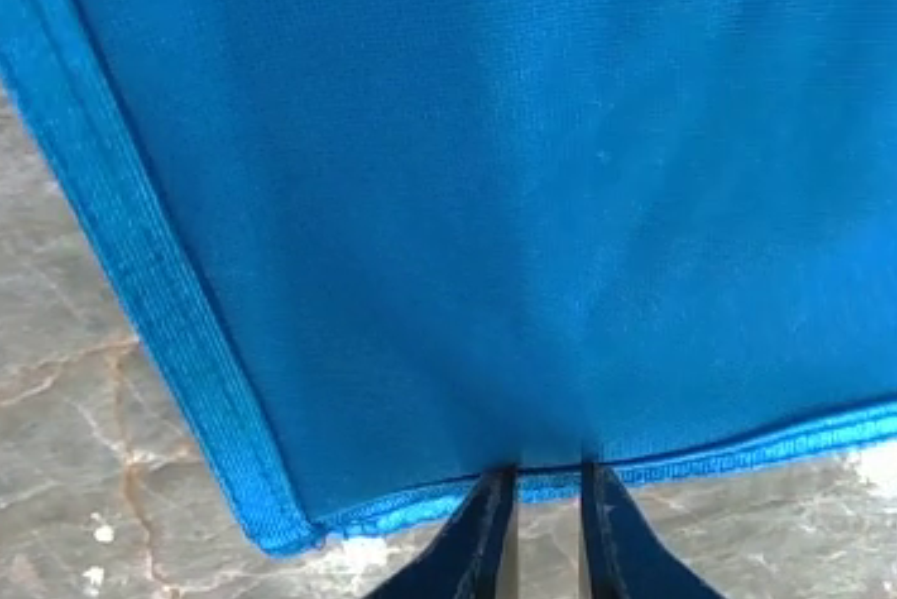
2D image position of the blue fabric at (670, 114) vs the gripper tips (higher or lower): higher
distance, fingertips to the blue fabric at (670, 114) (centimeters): 6.0
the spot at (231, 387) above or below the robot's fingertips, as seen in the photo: above
